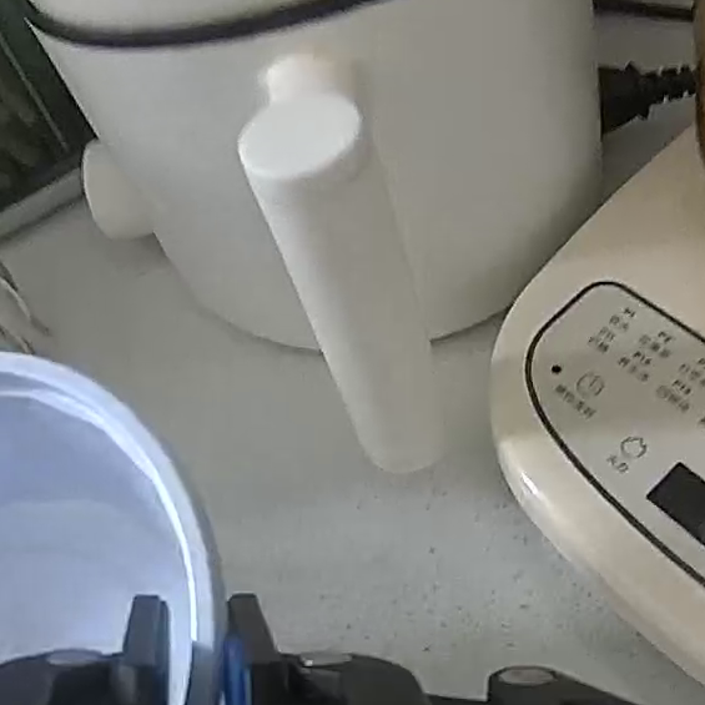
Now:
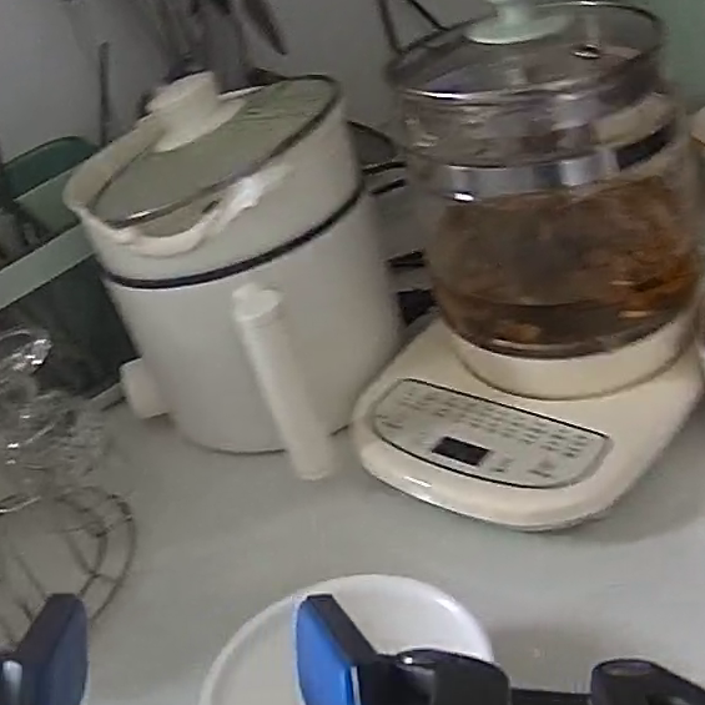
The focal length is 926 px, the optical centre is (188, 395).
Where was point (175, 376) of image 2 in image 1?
[154, 201]
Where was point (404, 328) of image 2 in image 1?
[609, 141]
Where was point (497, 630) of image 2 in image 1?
out of view
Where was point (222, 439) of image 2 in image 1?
[245, 315]
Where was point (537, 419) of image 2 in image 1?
out of view
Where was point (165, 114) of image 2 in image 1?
out of view
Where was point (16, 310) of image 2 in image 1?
out of view
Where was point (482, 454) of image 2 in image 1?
out of view
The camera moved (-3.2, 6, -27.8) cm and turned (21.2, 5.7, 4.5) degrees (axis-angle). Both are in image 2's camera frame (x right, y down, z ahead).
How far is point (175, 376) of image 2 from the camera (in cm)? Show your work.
Match in image 1: (154, 201)
Lens distortion: small
Without the rotation = (154, 201) rotated by (-21.2, -5.7, -4.5) degrees = (59, 555)
Parallax in y = 555 − 376 = 179 px
Pixels from centre = 555 − 395 = 160 px
Depth = (focal length × move down − pixels from centre × move ahead) / parallax = (926 × 6 − 160 × (-27.8)) / 179 = (5556 − (-4448)) / 179 = 10004 / 179 = 55.9 cm
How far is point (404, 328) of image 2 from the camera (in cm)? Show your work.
Match in image 1: (609, 141)
Lens distortion: too large to triangulate
Depth ≈ 59.5 cm
